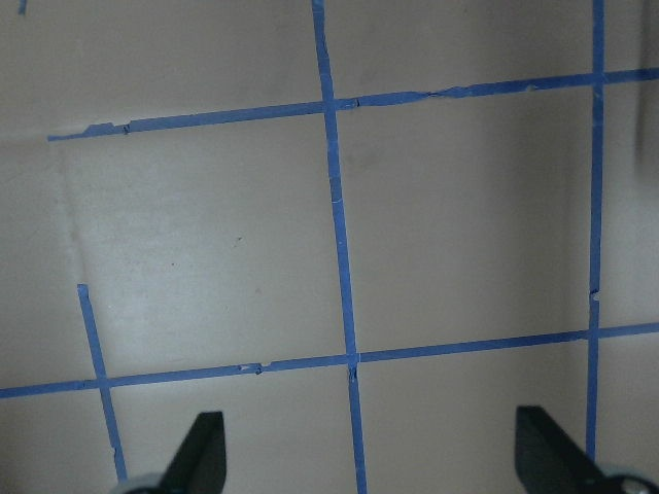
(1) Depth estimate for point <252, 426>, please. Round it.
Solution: 49cm
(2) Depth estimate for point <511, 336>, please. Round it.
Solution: 47cm
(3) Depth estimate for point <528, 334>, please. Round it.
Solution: 47cm
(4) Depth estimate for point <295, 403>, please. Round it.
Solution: 48cm
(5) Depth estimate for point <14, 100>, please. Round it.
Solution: 42cm
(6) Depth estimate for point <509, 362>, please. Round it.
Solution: 48cm
